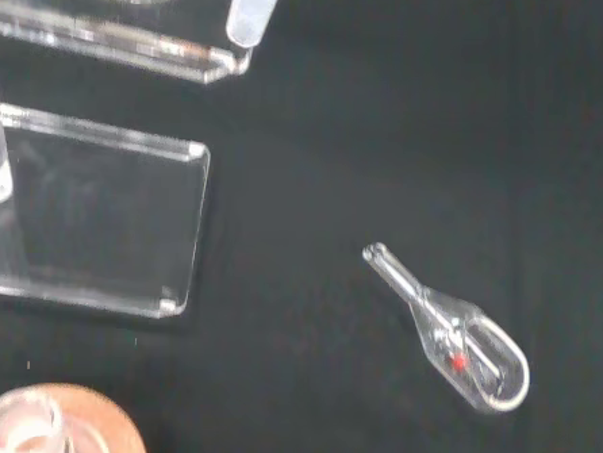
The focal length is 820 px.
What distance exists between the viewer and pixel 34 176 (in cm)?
41.7

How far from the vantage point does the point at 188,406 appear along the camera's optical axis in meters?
0.382

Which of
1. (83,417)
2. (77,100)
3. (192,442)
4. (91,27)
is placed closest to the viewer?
(91,27)

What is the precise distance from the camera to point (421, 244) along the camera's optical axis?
451 millimetres

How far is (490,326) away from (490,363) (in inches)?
0.73

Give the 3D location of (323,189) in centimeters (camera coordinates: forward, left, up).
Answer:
(45.3, -1.2, 2.0)

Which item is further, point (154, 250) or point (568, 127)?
point (568, 127)

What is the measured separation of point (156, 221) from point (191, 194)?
0.98 inches

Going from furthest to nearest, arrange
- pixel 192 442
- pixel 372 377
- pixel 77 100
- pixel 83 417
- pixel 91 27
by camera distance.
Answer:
pixel 77 100
pixel 372 377
pixel 192 442
pixel 83 417
pixel 91 27

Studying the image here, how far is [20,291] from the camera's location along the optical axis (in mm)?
389

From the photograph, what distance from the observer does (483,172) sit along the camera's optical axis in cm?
48.3

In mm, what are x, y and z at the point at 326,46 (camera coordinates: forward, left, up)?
(500, -15, 108)

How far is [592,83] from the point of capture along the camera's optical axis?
53.5cm

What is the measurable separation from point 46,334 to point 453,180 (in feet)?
0.782

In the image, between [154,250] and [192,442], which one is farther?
[154,250]

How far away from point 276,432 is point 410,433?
0.218ft

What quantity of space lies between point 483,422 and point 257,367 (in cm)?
11.6

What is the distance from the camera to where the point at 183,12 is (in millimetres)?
258

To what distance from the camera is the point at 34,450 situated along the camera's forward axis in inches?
11.07

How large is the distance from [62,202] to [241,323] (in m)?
0.108

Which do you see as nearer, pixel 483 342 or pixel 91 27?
pixel 91 27

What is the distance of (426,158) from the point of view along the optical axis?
478 mm

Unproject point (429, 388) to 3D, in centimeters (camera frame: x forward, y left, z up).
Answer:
(41.3, -6.4, -8.2)
